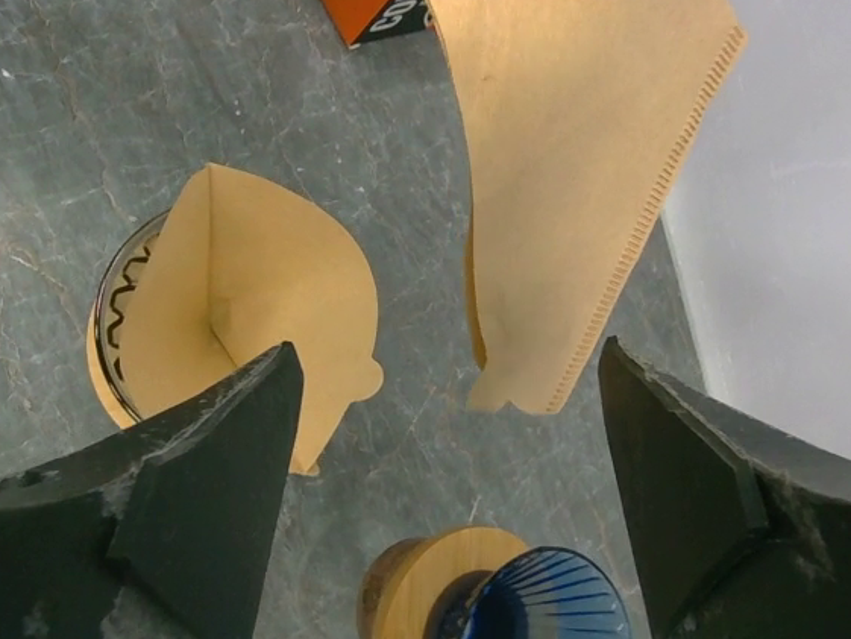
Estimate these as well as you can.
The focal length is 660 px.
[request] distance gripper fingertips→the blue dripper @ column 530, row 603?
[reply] roughly 8.2 in
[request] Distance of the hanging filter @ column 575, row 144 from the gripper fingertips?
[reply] roughly 2.2 in
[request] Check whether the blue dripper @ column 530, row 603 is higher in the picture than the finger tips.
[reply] no
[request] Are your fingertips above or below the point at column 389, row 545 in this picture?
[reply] above
